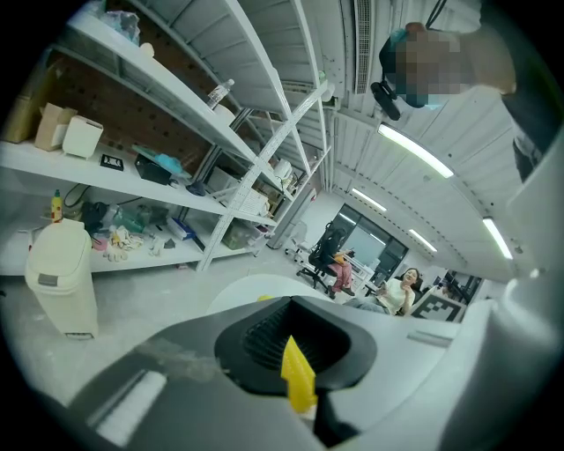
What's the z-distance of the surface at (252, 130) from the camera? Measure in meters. 1.28 m.
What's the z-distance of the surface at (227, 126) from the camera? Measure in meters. 0.52 m.
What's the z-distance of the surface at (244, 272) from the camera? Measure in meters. 1.39 m.
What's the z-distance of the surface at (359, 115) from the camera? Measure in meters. 1.57 m.
